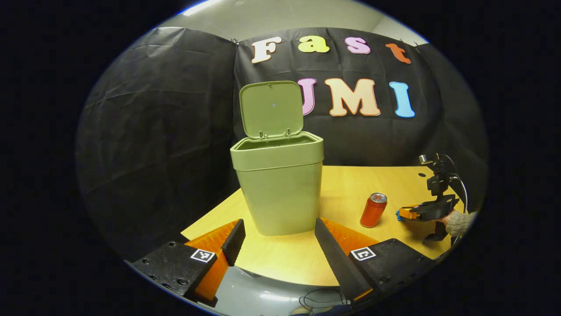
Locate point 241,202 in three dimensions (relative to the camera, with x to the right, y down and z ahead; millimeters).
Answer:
(-163, 201, 537)

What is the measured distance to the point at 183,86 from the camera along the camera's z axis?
1.636ft

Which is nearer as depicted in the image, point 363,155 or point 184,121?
point 184,121

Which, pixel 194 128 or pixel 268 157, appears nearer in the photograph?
pixel 268 157

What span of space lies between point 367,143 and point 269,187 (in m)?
0.781

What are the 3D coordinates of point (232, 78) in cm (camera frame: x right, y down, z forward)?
(-37.6, -71.5, 84.8)

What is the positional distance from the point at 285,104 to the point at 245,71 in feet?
2.538

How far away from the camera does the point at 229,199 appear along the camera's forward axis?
1.834 feet

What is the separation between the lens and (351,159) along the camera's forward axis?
84.4 centimetres

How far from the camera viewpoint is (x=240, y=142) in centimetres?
37.3

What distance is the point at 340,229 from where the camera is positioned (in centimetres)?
10.6

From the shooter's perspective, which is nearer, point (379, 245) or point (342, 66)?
point (379, 245)

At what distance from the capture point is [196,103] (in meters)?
0.620

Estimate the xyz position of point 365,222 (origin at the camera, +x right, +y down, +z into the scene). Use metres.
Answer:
(0.247, 0.208, 0.311)

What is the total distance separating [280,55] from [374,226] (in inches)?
46.72

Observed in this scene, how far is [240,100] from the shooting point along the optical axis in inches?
15.02

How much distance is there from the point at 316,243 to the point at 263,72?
1114mm

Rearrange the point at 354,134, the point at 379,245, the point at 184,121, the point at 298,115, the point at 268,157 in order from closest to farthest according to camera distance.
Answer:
the point at 379,245 → the point at 268,157 → the point at 298,115 → the point at 184,121 → the point at 354,134

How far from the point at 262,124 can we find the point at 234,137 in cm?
68.0

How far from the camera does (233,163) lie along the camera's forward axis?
0.929 feet

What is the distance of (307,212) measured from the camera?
0.328 m

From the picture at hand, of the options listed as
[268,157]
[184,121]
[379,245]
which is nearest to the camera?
[379,245]

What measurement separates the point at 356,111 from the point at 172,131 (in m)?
1.047
